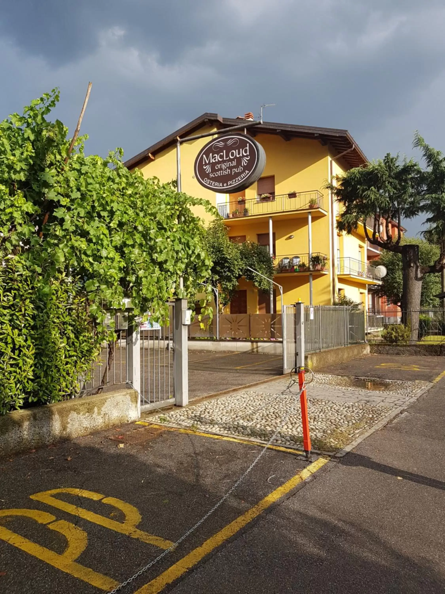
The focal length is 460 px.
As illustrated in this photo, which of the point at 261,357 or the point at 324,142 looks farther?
the point at 324,142

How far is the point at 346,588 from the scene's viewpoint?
2.71m

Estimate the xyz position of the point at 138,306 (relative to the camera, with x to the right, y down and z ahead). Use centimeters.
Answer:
(-118, 13, 642)

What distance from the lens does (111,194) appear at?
19.5 feet

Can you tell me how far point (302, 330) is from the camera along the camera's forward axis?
12.4m

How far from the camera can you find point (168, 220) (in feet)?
21.7

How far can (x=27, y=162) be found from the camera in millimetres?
5633

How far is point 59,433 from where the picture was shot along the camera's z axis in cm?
562

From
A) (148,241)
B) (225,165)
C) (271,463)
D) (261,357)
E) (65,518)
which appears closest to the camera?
(65,518)

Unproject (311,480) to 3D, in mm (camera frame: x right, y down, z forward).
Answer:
(867, 1788, 4461)

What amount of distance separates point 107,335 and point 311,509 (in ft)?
11.7

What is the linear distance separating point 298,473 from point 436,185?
19149mm

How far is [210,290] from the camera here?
287 inches

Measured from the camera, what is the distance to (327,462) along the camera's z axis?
4988mm

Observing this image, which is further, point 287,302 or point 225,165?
point 287,302

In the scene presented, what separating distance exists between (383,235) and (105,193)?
3622 cm

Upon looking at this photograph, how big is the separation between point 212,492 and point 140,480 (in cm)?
76

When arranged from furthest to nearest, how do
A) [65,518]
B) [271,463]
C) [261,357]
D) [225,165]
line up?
[261,357] > [225,165] > [271,463] > [65,518]

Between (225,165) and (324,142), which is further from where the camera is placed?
(324,142)

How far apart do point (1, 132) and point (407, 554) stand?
5911 mm

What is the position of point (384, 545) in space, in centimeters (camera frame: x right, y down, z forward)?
(114, 175, 322)

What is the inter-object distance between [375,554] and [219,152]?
28.6ft

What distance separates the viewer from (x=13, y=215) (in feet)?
17.4
